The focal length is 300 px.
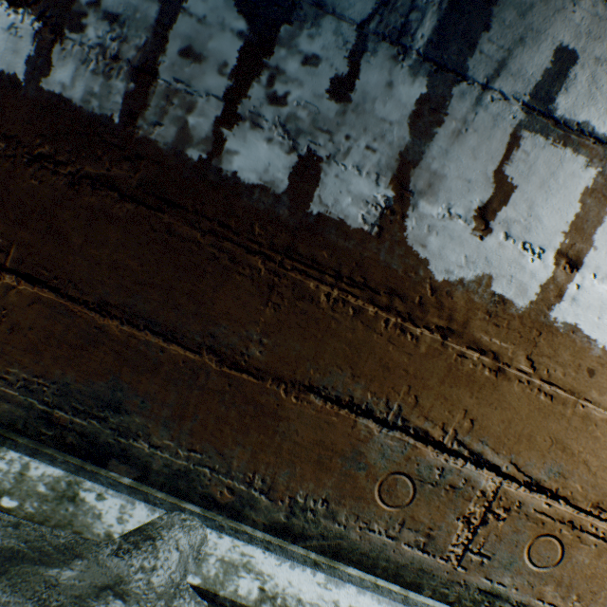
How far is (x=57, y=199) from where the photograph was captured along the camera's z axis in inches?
33.0

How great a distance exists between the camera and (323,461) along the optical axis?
910 millimetres

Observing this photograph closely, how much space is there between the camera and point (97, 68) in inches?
31.9

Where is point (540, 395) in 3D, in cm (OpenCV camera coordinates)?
(70, 27, 90)

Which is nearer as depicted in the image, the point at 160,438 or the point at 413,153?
the point at 413,153

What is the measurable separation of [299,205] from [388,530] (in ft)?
3.32

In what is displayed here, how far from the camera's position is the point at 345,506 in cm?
92

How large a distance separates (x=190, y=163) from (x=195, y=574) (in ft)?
3.74

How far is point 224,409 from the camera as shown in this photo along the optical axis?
893 millimetres

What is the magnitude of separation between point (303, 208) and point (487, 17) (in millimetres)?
699

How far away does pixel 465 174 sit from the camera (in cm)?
84

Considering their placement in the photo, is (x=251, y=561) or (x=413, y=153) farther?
(x=251, y=561)

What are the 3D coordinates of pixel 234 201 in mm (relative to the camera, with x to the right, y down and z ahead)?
(-191, -283, 842)

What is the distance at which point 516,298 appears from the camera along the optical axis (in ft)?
2.86

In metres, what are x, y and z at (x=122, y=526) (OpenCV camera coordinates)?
(-0.51, 0.63, 0.86)

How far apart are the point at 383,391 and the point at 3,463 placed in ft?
3.62

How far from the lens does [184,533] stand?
2.84ft

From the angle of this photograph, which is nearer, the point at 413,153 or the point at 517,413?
the point at 413,153

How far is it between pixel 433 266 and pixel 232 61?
780 mm

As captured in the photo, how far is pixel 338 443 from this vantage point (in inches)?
35.7

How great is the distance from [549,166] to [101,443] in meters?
1.51
